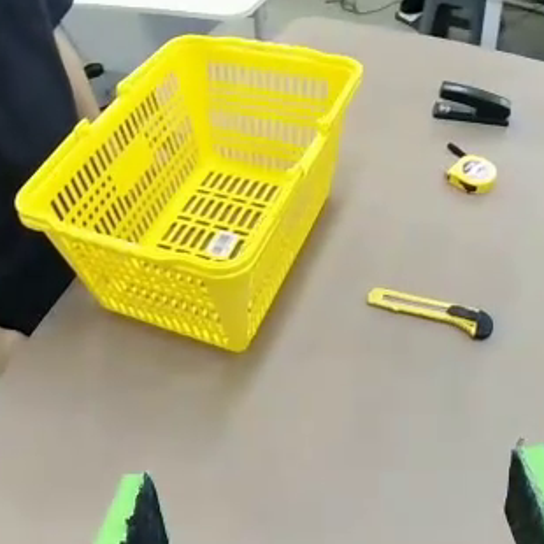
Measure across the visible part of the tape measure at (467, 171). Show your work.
Real size: about 6.3 cm
Edge pixels: (453, 165), (494, 184)
Size in pixels = sqrt((494 - 453)^2 + (184 - 165)^2) = 45 px
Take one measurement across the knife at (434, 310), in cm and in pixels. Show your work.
Real size: about 14.4 cm
Edge pixels: (371, 289), (491, 329)
Size in pixels = sqrt((491 - 371)^2 + (329 - 289)^2) = 126 px
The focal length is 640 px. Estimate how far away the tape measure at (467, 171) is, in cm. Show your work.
Distance from the camera = focal length * real size / size in pixels = 640 * 6.3 / 45 = 89.6 cm
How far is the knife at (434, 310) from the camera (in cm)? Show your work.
Distance from the camera = focal length * real size / size in pixels = 640 * 14.4 / 126 = 73.1 cm
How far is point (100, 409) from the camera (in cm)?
64.8
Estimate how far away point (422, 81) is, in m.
1.01
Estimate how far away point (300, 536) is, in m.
0.56
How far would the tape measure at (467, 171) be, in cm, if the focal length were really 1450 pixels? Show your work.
Distance from the camera = focal length * real size / size in pixels = 1450 * 6.3 / 45 = 203.0 cm
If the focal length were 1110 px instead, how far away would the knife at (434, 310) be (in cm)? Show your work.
Distance from the camera = focal length * real size / size in pixels = 1110 * 14.4 / 126 = 126.9 cm
